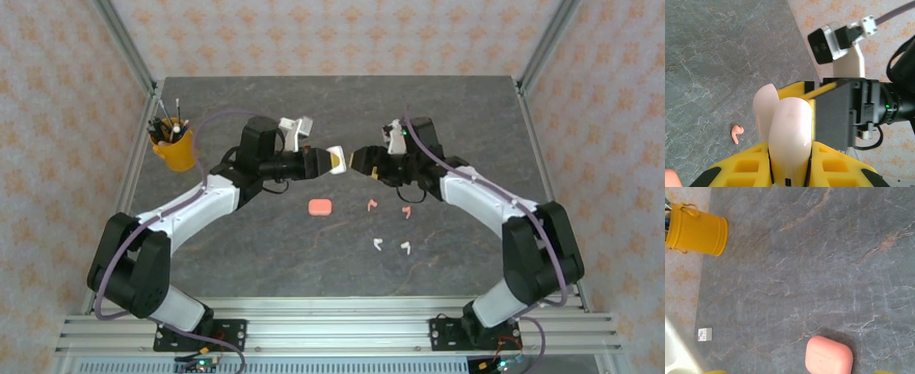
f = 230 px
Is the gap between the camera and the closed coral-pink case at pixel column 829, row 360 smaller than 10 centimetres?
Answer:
nope
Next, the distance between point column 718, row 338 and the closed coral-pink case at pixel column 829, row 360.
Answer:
I get 34.4 centimetres.
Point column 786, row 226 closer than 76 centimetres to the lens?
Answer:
yep
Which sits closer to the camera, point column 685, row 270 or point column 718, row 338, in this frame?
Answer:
Point column 718, row 338 is nearer the lens.
